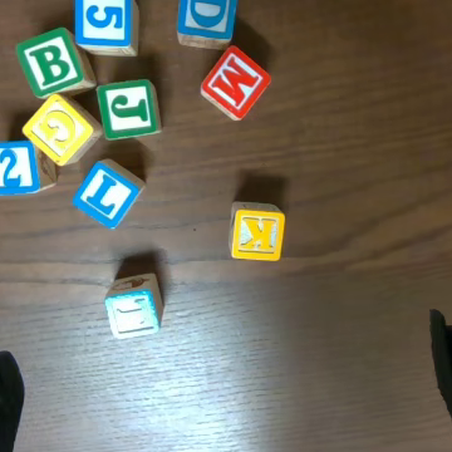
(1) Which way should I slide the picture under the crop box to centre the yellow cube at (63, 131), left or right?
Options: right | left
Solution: right
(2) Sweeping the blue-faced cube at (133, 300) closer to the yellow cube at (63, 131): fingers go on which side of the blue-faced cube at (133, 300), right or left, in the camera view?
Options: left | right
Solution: right
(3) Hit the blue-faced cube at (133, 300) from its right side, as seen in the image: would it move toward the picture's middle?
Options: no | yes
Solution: no
